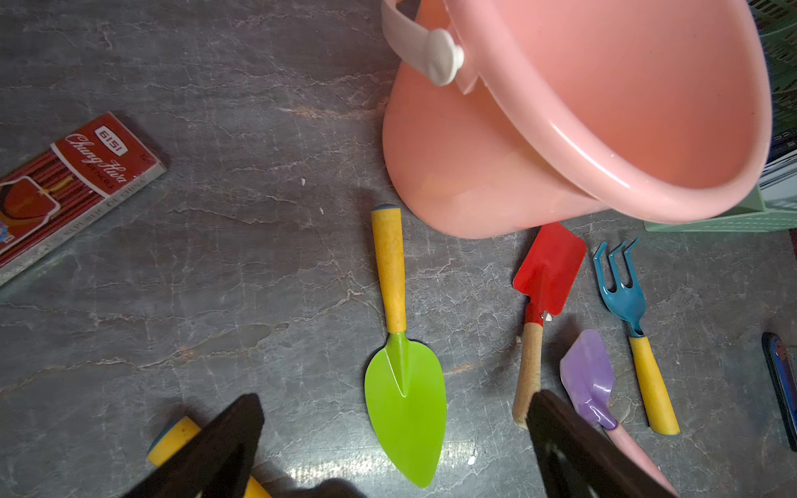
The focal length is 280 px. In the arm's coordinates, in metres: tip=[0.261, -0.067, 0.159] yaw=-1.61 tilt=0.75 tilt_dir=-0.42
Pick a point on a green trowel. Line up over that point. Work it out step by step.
Green trowel: at (405, 384)
Going straight down, the gripper lands at: (336, 350)
Offset right in the image ≈ 0.060 m
Offset up in the image ≈ -0.029 m
Image right, in the arm's axes = (cos(yaw), sin(yaw)) = (cos(-1.61), sin(-1.61)) = (-0.039, -0.999)
Image up, in the arm's axes = (-sin(yaw), cos(yaw)) = (0.999, -0.039)
Move = offset right × image right + offset up × image up = 0.060 × (-0.039, -0.999) + (-0.029) × (0.999, -0.039) = (-0.031, -0.059) m
Target = tip + move = (0.261, -0.067) + (-0.031, -0.059) = (0.230, -0.126) m
Distance to move = √((-0.031)² + (-0.059)²) = 0.067 m
Lined up before moving (within 0.02 m)? 0.067 ≥ 0.02, so no
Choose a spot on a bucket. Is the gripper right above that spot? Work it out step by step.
Bucket: at (607, 104)
Going straight down, the gripper lands at: (336, 350)
Offset right in the image ≈ 0.177 m
Offset up in the image ≈ 0.170 m
Image right, in the arm's axes = (cos(yaw), sin(yaw)) = (cos(-1.61), sin(-1.61)) = (-0.039, -0.999)
Image up, in the arm's axes = (-sin(yaw), cos(yaw)) = (0.999, -0.039)
Move = offset right × image right + offset up × image up = 0.177 × (-0.039, -0.999) + 0.170 × (0.999, -0.039) = (0.163, -0.183) m
Target = tip + move = (0.261, -0.067) + (0.163, -0.183) = (0.424, -0.250) m
Distance to move = √(0.163² + (-0.183)²) = 0.245 m
Lined up (within 0.02 m)? 0.245 ≥ 0.02, so no
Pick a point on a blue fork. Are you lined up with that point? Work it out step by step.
Blue fork: at (624, 301)
Going straight down, the gripper lands at: (336, 350)
Offset right in the image ≈ 0.353 m
Offset up in the image ≈ 0.039 m
Image right, in the arm's axes = (cos(yaw), sin(yaw)) = (cos(-1.61), sin(-1.61)) = (-0.039, -0.999)
Image up, in the arm's axes = (-sin(yaw), cos(yaw)) = (0.999, -0.039)
Move = offset right × image right + offset up × image up = 0.353 × (-0.039, -0.999) + 0.039 × (0.999, -0.039) = (0.025, -0.354) m
Target = tip + move = (0.261, -0.067) + (0.025, -0.354) = (0.286, -0.421) m
Distance to move = √(0.025² + (-0.354)²) = 0.355 m
Lined up (within 0.02 m)? 0.355 ≥ 0.02, so no
